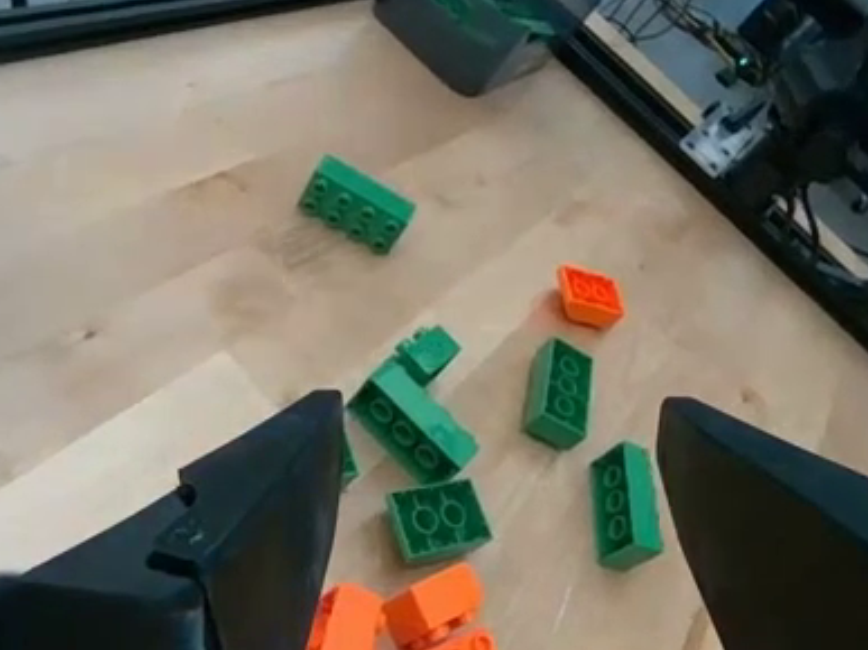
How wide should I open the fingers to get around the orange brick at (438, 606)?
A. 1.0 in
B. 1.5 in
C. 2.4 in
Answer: A.
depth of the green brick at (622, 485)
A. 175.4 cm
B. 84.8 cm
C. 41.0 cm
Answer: C.
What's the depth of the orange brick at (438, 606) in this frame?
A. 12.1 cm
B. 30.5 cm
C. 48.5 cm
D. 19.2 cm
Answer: B.
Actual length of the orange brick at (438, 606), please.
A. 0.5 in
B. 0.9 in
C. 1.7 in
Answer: C.
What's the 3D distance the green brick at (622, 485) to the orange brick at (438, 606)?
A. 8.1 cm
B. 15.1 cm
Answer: B.
